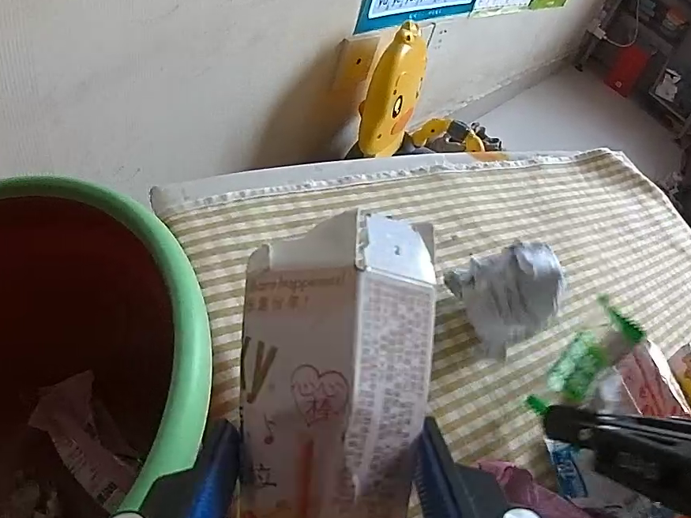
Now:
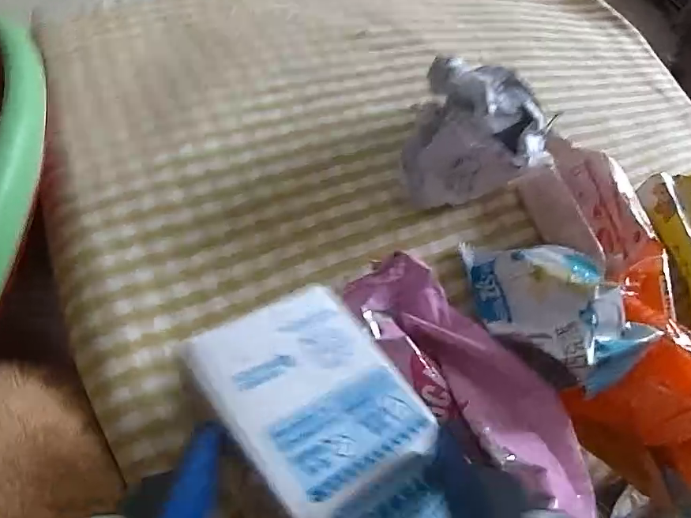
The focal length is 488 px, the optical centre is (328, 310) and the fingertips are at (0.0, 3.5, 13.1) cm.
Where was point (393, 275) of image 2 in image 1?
[501, 480]
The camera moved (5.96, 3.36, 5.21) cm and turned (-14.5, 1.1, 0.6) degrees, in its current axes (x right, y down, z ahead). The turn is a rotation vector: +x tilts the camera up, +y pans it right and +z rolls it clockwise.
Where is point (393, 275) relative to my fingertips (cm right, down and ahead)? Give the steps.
Match in image 1: (501, 480)
Lens distortion: too large to triangulate
Depth by eye: about 16.5 cm
Right of the camera = (x - centre x) * depth / focal length = (393 - 328) * 16.5 / 488 = 2.2 cm
Down from the camera = (y - centre y) * depth / focal length = (275 - 310) * 16.5 / 488 = -1.2 cm
Offset = (right, down, depth) - fingertips = (2.2, -1.2, 16.5) - (0.0, 3.5, 13.1) = (2.2, -4.7, 3.4) cm
Between the fingers? no
